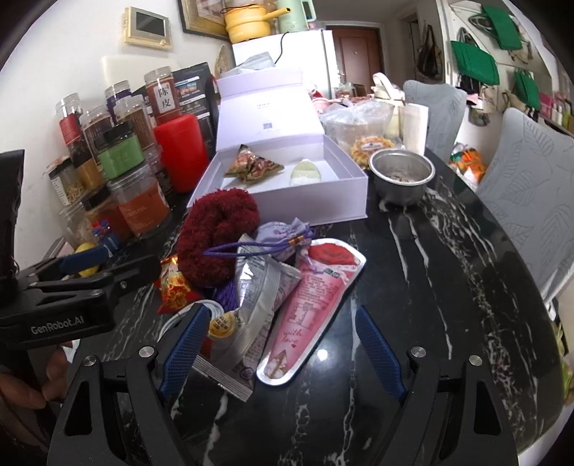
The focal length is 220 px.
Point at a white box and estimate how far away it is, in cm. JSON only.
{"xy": [287, 201], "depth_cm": 25.1}
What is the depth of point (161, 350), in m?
0.07
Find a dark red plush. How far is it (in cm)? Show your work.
Pixel: (217, 235)
Opposite edges: (192, 285), (237, 188)
Span in the image = √((237 − 192)² + (285 − 188)²) = 107 px
Actual span ≈ 10.4 cm
Depth = focal length × actual span / span in the image = 220 × 10.4 / 107 = 21.4 cm
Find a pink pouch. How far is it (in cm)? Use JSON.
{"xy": [309, 305], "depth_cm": 18.0}
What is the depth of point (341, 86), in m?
0.72
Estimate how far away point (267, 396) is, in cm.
13.6
